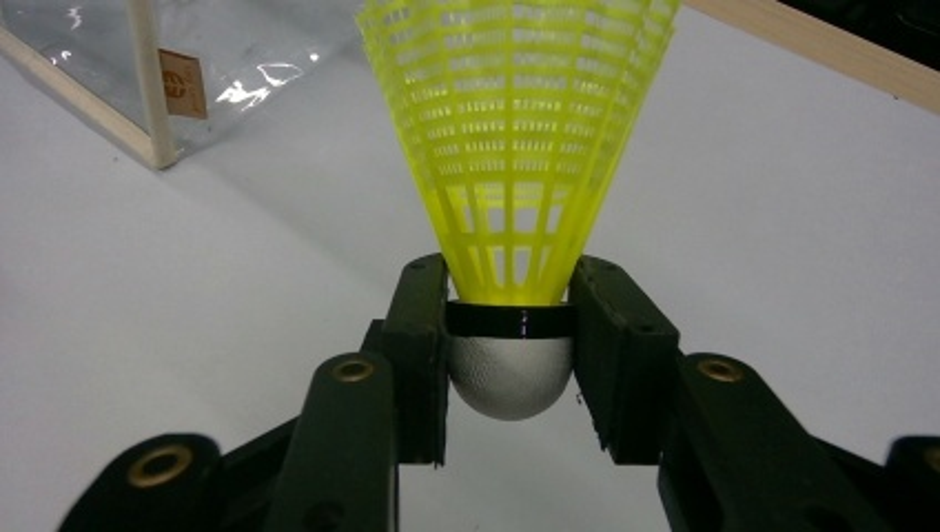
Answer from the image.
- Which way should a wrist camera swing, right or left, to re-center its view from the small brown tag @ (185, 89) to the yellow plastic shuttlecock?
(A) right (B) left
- A
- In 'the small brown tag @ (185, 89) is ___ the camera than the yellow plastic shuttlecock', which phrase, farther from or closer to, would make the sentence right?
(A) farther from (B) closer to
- A
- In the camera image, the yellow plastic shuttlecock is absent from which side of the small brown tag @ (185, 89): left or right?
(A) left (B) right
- A
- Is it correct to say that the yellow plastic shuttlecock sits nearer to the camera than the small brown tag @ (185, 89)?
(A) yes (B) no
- A
